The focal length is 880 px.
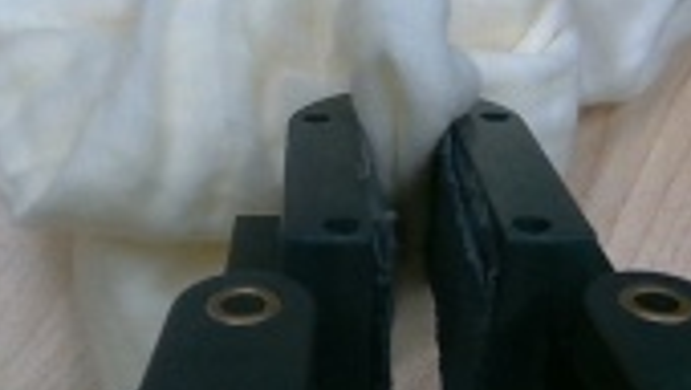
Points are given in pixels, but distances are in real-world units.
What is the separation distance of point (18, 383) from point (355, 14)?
66 millimetres

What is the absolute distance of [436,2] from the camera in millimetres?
105

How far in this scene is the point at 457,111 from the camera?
109 mm

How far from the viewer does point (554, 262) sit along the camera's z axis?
3.20 inches

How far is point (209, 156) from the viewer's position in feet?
0.353

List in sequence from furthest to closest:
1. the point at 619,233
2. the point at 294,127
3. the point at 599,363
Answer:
the point at 619,233 > the point at 294,127 > the point at 599,363

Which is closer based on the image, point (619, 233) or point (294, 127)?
point (294, 127)

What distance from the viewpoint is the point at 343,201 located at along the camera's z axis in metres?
0.089

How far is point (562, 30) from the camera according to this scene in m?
0.131

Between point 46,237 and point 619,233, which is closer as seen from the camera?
point 46,237

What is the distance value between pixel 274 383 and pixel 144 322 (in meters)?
0.041

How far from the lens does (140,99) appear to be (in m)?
0.110

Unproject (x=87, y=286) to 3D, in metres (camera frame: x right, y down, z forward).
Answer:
(-0.032, 0.011, 0.109)

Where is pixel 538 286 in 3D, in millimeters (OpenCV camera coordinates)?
(18, 8, 82)

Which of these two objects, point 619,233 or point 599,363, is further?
point 619,233

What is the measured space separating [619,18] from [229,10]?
0.064 meters

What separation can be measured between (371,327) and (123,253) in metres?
0.039

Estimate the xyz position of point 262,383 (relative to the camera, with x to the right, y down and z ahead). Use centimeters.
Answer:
(-0.6, 1.4, 6.8)

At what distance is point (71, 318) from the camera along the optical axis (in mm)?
115

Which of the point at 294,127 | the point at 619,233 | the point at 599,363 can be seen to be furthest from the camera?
the point at 619,233

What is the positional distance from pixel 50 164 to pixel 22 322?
25 millimetres

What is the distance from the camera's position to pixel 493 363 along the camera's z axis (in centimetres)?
8.4
